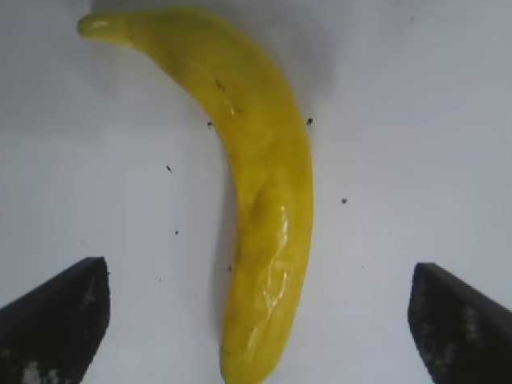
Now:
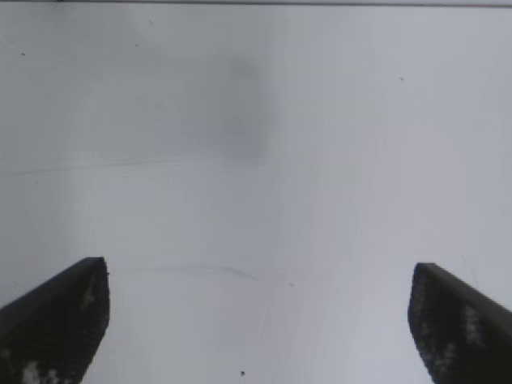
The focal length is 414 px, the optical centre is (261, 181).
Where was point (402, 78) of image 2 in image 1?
out of view
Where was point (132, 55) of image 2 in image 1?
out of view
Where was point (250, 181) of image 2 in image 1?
out of view
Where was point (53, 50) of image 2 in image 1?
out of view
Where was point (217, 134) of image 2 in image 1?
out of view
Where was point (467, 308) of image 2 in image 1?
on the gripper
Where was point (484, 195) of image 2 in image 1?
out of view
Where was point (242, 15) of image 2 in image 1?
out of view
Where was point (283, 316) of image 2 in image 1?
[391, 59]
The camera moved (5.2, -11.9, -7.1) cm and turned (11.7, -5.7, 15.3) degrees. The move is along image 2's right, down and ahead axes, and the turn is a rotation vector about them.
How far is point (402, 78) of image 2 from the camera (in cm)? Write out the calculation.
Match in image 1: out of view, so can't triangulate
Depth ≈ 26.2 cm
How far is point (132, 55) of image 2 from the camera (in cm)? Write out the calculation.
Match in image 1: out of view, so can't triangulate
Depth ≈ 26.5 cm
